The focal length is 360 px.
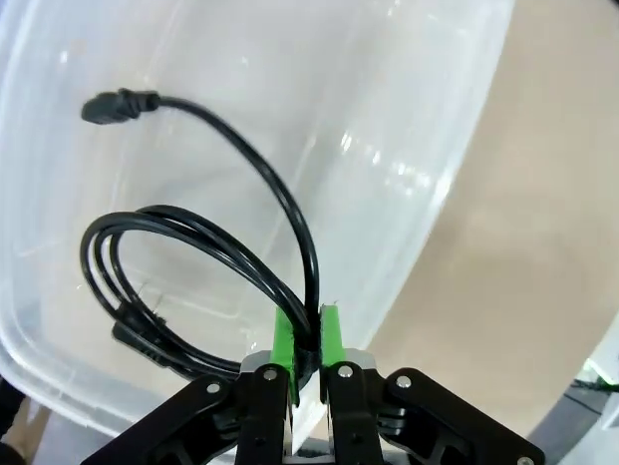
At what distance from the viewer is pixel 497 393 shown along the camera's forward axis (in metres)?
0.336

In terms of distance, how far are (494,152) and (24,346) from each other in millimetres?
361

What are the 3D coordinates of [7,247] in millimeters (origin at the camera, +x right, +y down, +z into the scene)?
(-178, 8, 160)

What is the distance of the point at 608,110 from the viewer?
23.8 centimetres

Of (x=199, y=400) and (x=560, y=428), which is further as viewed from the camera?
(x=560, y=428)

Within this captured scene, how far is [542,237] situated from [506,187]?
67 mm

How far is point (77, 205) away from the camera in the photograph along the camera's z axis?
0.225 metres

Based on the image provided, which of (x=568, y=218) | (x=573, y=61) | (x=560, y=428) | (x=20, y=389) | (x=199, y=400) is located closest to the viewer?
(x=199, y=400)

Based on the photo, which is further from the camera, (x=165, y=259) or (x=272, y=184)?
(x=165, y=259)

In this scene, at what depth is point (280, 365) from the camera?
107 millimetres

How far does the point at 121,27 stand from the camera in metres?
0.185

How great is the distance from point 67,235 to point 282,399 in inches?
8.57

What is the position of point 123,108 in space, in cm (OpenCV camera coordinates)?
(-11.2, -7.5, 18.9)

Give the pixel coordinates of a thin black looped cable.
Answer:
[213,241]

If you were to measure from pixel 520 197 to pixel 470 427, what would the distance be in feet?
0.785

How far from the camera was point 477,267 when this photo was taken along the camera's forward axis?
0.281 metres

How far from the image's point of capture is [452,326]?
0.299 meters

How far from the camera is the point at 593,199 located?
0.266 metres
